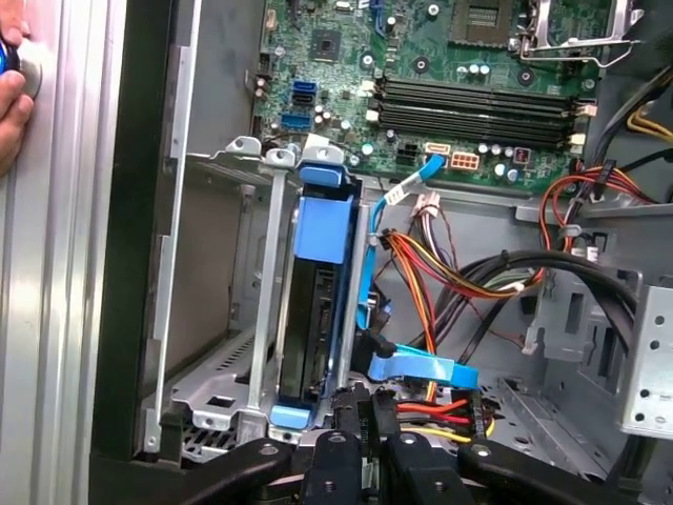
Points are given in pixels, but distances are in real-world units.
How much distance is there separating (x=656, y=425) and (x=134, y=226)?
0.227 metres

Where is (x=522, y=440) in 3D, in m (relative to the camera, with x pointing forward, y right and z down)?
(0.237, 0.107, 0.105)

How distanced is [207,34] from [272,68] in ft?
0.268

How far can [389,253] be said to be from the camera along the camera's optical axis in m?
0.323

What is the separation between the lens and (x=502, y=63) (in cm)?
30.1

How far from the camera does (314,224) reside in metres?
0.178

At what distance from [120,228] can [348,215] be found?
3.70 inches

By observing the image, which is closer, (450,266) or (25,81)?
(450,266)

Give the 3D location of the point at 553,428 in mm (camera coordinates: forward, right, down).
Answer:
(254, 134, 105)

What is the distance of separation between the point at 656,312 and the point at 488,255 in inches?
6.34

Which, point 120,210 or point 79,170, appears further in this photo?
point 79,170

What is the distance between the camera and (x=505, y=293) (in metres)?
0.265

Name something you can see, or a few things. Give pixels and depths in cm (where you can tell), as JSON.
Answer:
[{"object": "small metal drive cage", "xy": [210, 379], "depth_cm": 21.9}, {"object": "disk", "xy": [305, 326], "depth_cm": 18.7}, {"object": "flat blue cable", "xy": [421, 368]}]

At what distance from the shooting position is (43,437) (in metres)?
0.373

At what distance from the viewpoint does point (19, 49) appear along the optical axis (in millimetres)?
347

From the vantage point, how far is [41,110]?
13.85 inches

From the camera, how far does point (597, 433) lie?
0.242 m

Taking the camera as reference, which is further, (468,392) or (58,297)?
(58,297)
